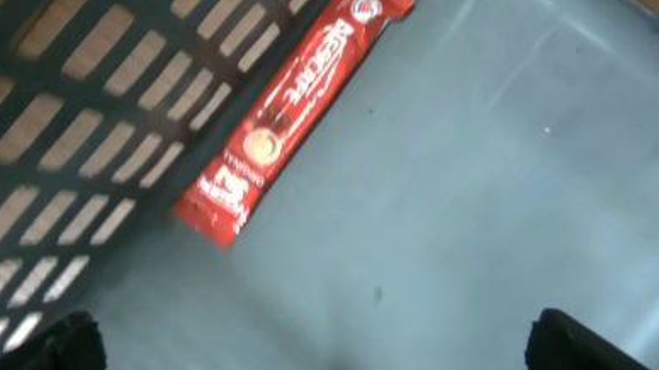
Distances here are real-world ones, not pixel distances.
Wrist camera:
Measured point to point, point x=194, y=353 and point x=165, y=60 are 0.154 meters apart.
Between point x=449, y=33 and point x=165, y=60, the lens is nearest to point x=165, y=60.
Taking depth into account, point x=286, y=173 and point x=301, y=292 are 0.059 meters apart.
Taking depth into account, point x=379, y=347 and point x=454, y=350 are 0.035 meters apart.
